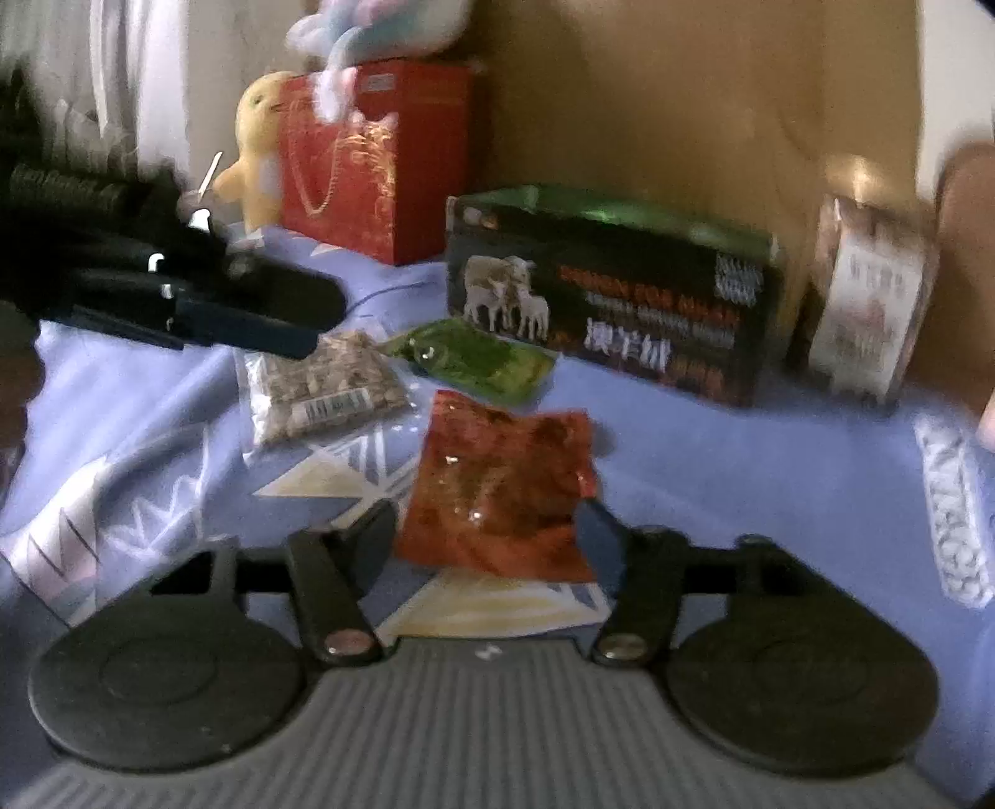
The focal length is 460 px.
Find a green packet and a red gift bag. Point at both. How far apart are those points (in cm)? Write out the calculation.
Green packet: pixel (479, 355), depth ≈ 24.1 cm
Red gift bag: pixel (374, 155), depth ≈ 36.6 cm
Difference across the image ≈ 21.8 cm
Depth difference = 36.6 - 24.1 = 12.5 cm
Straight-line distance = √(difference across the image² + depth difference²) = √(21.8² + 12.5²) = 25.1 cm
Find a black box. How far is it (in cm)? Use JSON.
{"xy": [609, 311], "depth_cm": 24.0}
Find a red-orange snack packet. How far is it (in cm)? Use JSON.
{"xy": [504, 478], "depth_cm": 16.2}
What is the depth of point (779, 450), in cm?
19.4
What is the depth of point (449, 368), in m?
0.230
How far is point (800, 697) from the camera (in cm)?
3.7
